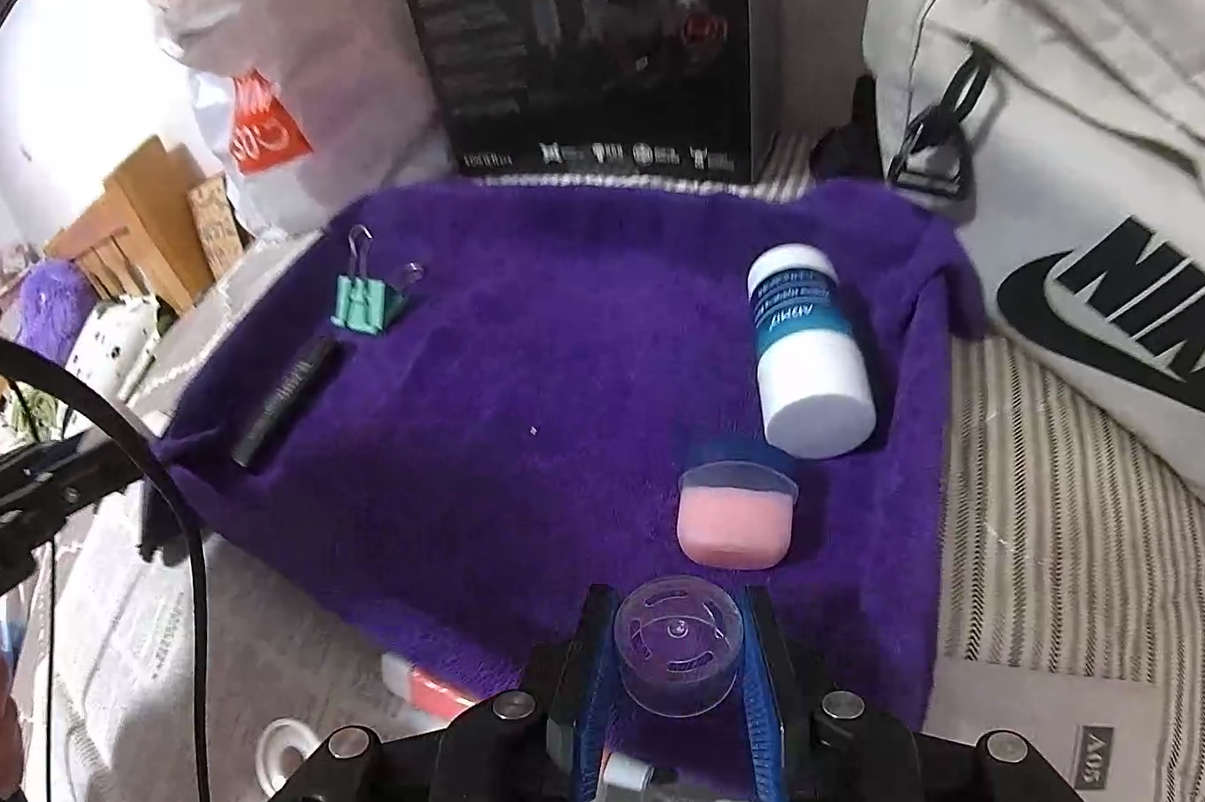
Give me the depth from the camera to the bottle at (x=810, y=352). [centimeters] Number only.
16.2

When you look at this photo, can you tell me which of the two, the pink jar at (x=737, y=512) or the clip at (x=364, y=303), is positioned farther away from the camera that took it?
clip

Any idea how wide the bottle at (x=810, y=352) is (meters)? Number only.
0.034

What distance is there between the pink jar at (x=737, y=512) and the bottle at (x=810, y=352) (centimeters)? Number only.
5.4

